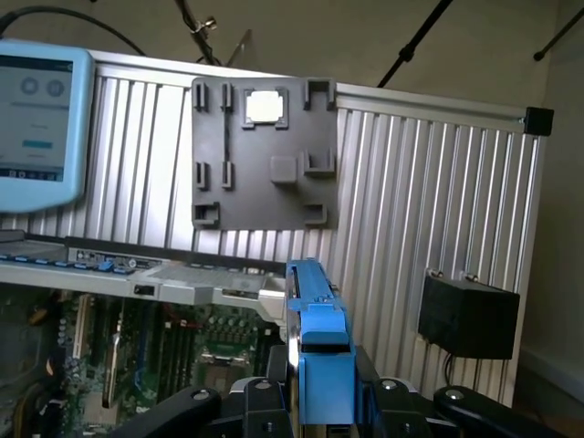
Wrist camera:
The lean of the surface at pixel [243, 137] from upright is 89 degrees.
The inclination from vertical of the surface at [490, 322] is 81 degrees.
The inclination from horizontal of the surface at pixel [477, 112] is 0 degrees.
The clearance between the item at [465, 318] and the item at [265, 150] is 14.5cm.
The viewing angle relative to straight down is 2 degrees.
